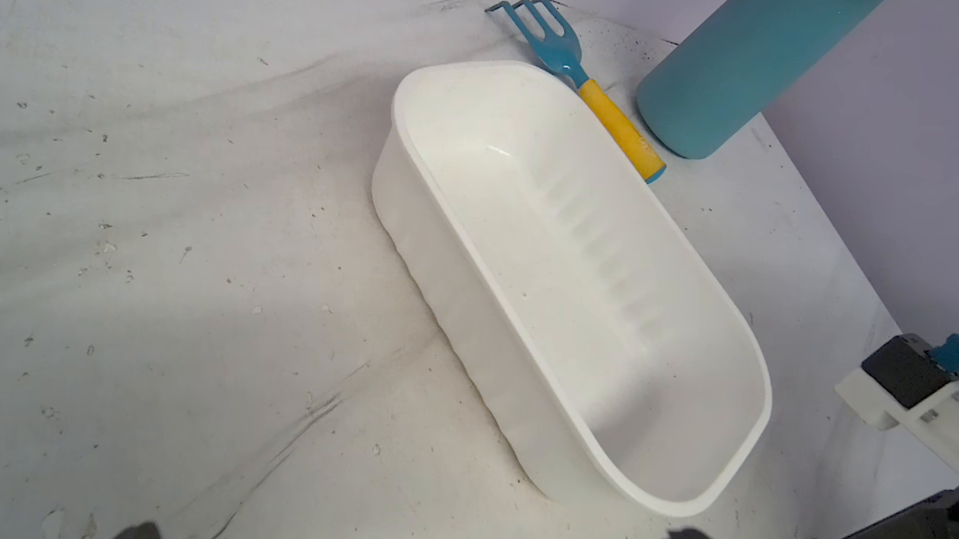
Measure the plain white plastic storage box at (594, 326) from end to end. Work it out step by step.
True size ≈ 24.4 cm
Opposite edges: (440, 65), (702, 509)
Size in pixels = √((702 - 440)² + (509 - 65)²) = 516 px
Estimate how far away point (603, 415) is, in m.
0.307
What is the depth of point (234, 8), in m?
0.338
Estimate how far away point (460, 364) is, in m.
0.282
